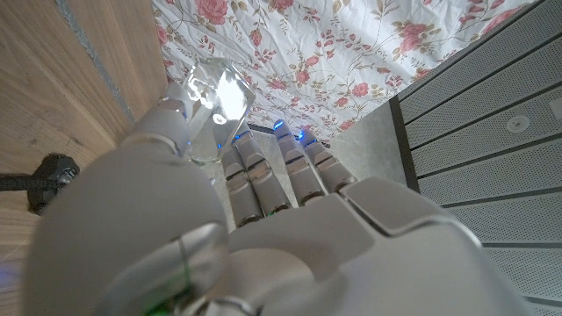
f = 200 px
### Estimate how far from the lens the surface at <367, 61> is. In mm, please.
615

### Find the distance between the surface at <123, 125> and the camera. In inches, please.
17.0

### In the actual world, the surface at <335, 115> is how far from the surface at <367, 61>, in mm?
293

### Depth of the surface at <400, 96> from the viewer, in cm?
157.2

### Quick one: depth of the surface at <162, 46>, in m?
0.593

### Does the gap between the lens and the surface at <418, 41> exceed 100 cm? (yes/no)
No

